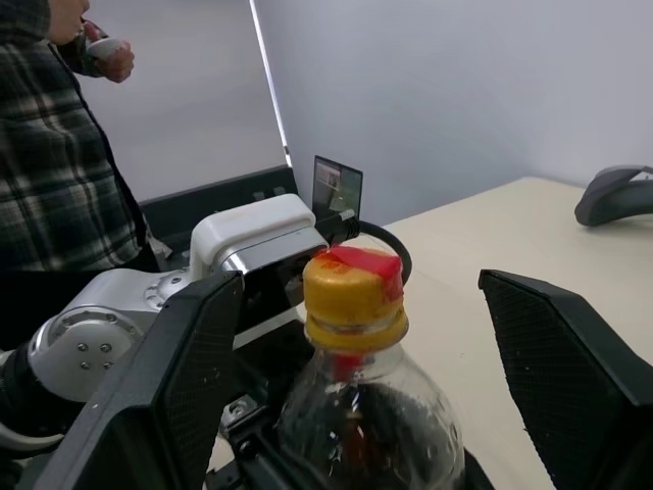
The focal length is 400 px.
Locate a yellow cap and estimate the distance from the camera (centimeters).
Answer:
[351,291], 9.3 centimeters

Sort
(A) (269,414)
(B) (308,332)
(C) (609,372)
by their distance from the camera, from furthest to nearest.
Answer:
(A) (269,414), (B) (308,332), (C) (609,372)

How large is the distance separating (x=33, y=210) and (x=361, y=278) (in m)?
0.73

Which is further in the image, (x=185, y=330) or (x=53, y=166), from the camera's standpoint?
(x=53, y=166)

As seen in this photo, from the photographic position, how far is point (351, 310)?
3.73 inches

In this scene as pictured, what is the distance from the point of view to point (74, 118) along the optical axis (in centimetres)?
71.5

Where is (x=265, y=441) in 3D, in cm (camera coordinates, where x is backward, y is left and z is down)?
(-13.1, 1.7, 6.3)

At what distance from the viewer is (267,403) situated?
0.471 feet

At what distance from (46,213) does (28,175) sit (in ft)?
0.21

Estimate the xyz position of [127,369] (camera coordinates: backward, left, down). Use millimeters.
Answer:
(-63, 30, 19)

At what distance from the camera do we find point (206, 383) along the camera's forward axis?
2.97 inches

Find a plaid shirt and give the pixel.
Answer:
[51, 154]

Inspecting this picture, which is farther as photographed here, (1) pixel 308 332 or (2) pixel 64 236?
(2) pixel 64 236

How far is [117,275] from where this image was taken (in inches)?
9.54

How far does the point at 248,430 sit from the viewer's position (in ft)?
0.45

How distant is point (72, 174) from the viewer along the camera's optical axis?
69.7 cm

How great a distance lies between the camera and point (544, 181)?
0.73 m

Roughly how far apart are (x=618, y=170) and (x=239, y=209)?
535 mm
